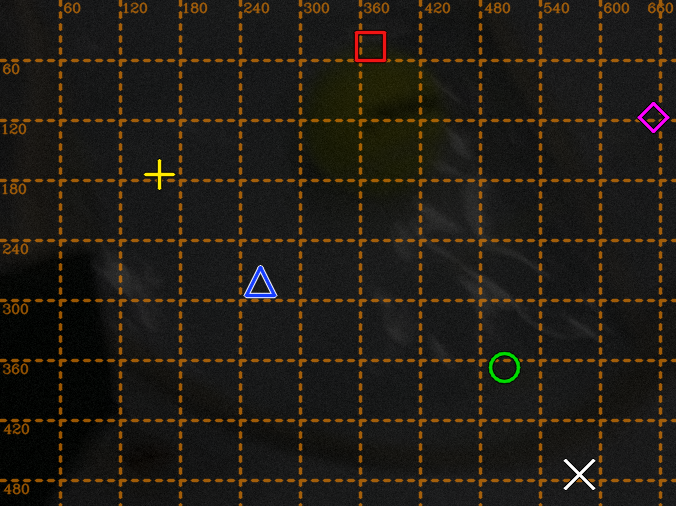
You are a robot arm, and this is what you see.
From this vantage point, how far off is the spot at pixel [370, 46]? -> 35.9 cm
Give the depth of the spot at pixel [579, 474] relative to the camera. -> 28.0 cm
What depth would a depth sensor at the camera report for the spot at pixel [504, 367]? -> 29.7 cm
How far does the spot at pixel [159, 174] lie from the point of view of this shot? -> 34.0 cm
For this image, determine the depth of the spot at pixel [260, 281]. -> 31.7 cm
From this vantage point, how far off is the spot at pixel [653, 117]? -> 33.0 cm
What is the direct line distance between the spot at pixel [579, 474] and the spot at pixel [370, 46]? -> 24.5 cm
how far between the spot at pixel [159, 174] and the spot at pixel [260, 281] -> 7.9 cm
